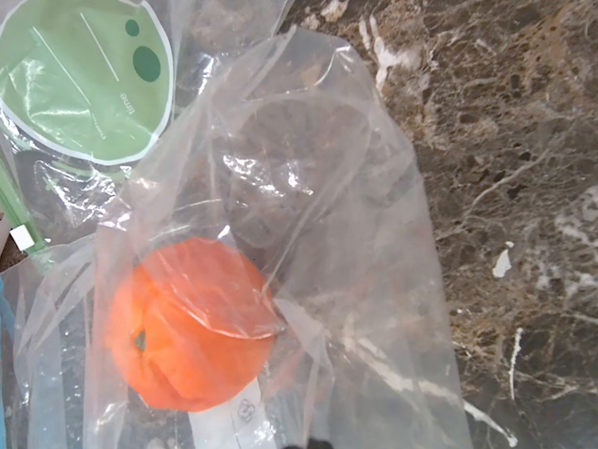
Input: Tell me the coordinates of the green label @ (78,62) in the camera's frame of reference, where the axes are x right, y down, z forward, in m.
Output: [-0.126, -0.089, 0.221]
